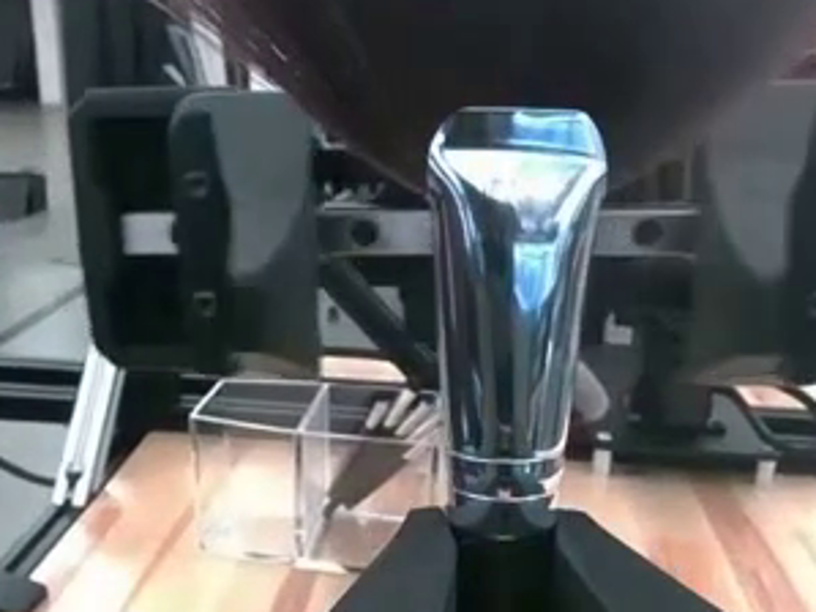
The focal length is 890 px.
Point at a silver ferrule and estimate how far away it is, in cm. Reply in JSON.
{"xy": [517, 157], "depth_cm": 9.1}
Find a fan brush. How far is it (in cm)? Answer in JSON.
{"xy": [511, 34], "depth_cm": 9.7}
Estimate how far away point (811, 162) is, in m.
0.164
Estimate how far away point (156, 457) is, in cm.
56.4
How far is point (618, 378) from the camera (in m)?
0.591
